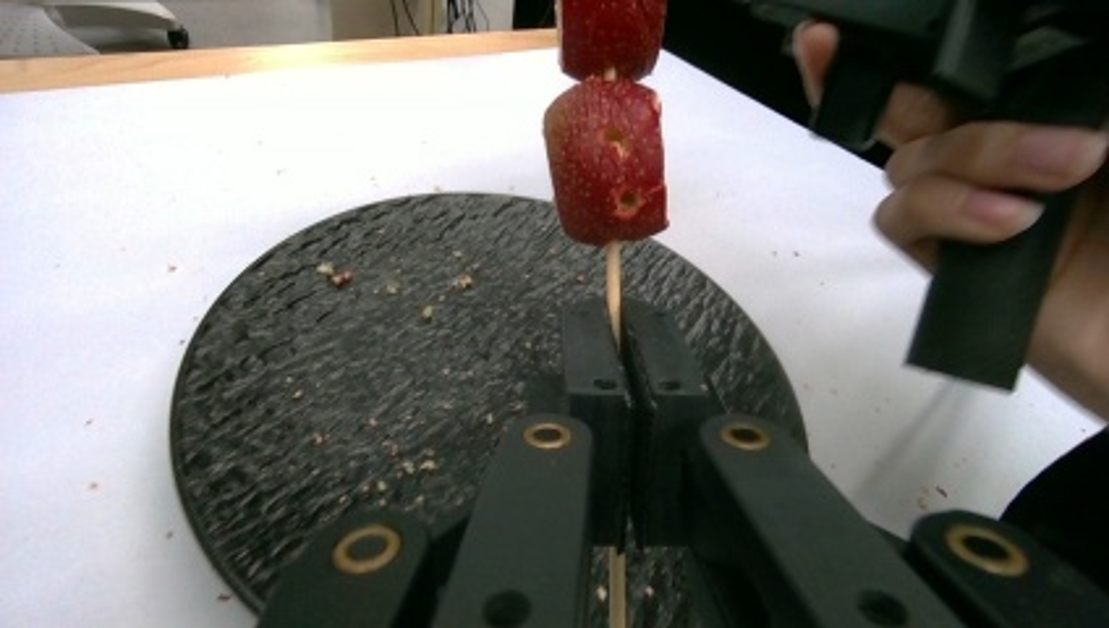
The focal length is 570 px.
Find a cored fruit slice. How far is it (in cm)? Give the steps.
Location: (602, 132)
Endpoints: (600, 78), (610, 240)
Size in the image = √((610 − 600)² + (240 − 78)²) = 162 px
True size ≈ 2.6 cm
Distance = focal length × true size ÷ size in the image = 570 × 2.6 ÷ 162 = 9.1 cm
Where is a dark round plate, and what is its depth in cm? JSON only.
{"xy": [349, 393], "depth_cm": 18.8}
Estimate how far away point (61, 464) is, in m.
0.164
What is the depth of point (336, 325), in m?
0.206
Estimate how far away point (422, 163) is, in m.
0.324
